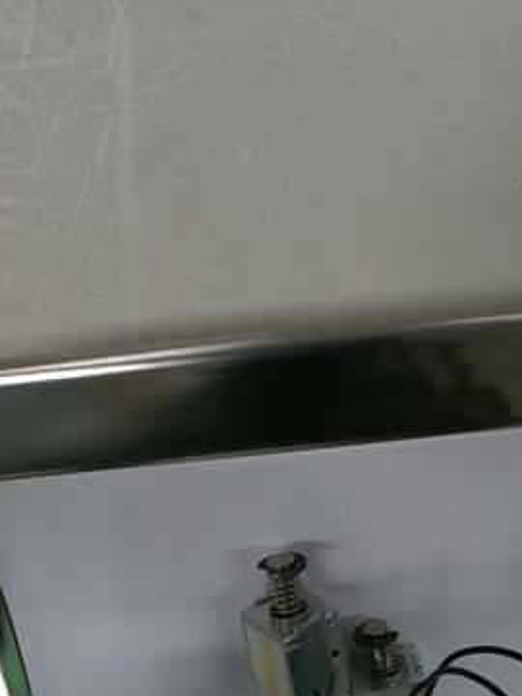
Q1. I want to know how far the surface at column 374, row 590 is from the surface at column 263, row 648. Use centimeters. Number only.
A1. 1.9

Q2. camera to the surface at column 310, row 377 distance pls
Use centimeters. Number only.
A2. 7.4

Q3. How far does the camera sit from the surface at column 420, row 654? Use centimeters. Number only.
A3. 11.5

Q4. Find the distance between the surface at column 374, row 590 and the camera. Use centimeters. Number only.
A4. 11.1

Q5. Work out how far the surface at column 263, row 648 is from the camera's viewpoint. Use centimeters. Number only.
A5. 10.6

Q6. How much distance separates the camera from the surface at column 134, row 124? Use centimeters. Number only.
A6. 9.9

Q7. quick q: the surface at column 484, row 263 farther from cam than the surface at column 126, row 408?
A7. yes

